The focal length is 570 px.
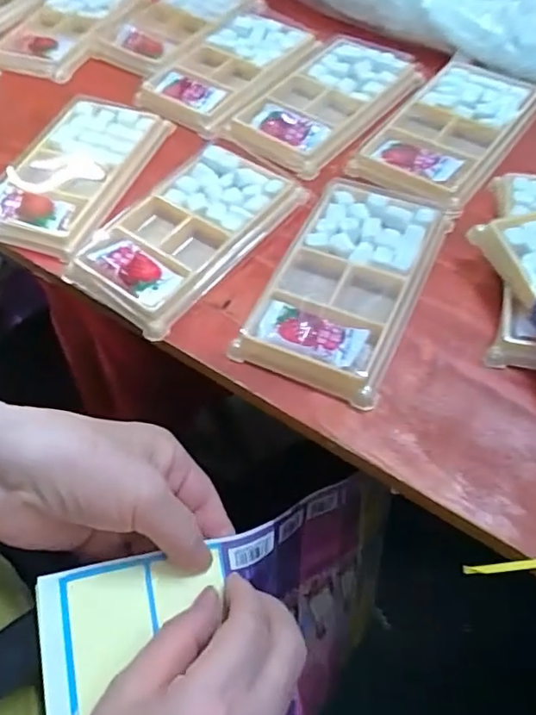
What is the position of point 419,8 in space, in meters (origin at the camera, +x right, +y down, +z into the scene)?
(0.114, -0.263, 0.426)

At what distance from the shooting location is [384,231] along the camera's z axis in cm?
33.1

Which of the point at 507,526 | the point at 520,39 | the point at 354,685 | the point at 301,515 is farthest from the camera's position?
the point at 354,685

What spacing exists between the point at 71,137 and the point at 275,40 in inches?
7.06

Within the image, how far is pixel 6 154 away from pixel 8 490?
0.896 ft

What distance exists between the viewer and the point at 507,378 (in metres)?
0.284

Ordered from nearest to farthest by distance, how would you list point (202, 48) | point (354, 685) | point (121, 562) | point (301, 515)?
point (121, 562) < point (301, 515) < point (202, 48) < point (354, 685)

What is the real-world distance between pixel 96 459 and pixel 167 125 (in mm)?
262

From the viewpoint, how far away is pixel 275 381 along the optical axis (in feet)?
0.963

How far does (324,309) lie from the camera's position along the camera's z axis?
30.0cm

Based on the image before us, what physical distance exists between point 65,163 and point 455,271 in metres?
0.266

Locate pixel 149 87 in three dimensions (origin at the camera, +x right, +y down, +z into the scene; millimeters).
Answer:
(-89, -202, 423)

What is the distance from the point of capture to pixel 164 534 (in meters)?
0.271

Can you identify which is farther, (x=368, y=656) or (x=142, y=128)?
(x=368, y=656)

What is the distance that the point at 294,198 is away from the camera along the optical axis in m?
0.354

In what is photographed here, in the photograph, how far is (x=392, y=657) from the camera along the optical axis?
842mm

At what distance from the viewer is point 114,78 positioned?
1.495 feet

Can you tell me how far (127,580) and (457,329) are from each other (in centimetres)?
21.4

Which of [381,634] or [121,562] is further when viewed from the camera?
[381,634]

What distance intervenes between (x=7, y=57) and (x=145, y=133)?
172 millimetres

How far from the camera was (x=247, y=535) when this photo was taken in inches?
12.07

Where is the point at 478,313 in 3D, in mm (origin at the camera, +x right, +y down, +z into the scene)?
(114, -24, 306)
